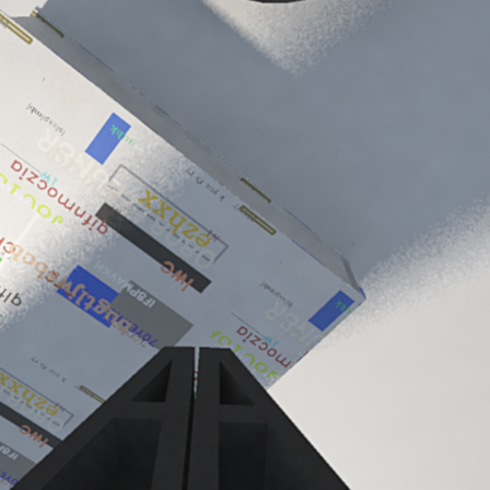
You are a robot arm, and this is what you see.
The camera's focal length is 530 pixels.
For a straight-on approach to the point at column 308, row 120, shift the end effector 0.035 meters to the right and 0.022 meters up.
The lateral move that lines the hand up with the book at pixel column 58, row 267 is 0.053 meters to the left.
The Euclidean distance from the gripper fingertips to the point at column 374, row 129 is 0.139 meters.
